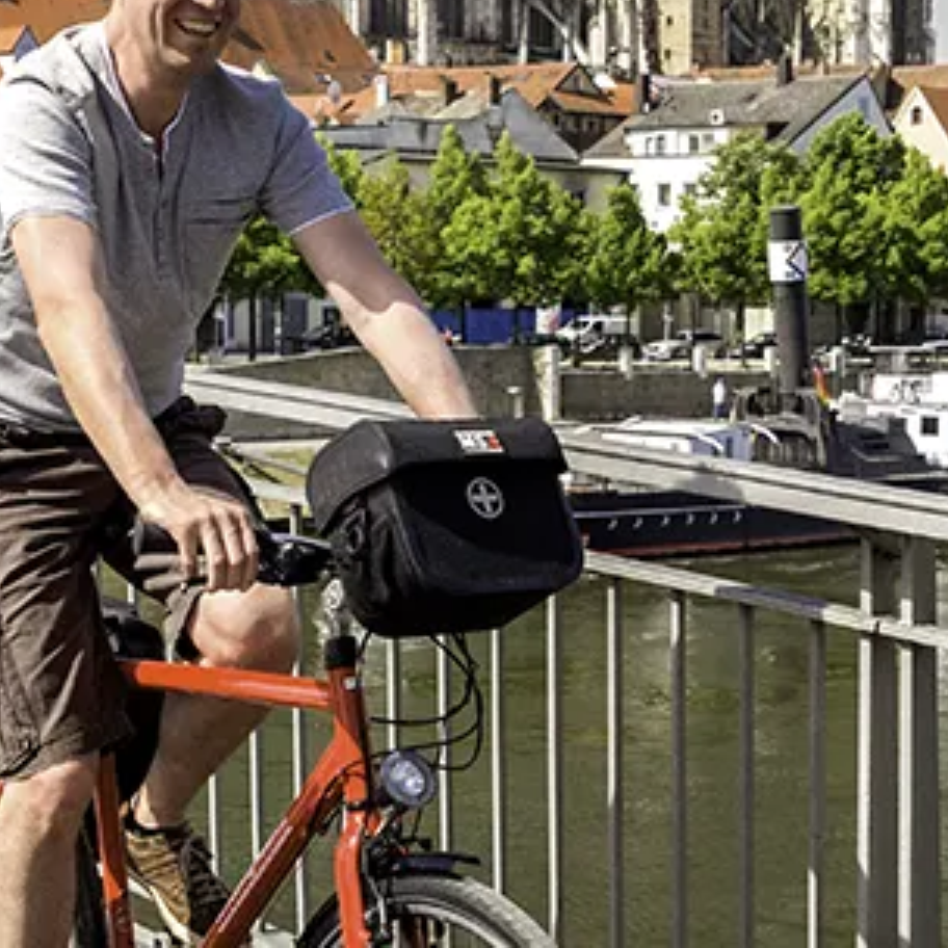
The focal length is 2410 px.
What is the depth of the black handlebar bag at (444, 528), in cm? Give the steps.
Endpoints: (312, 523), (577, 523)
Physical span ≈ 30.2 cm
Apparent span = 577 − 312 = 265 px
Depth = focal length × physical span / apparent span = 2410 × 30.2 / 265 = 274.6 cm
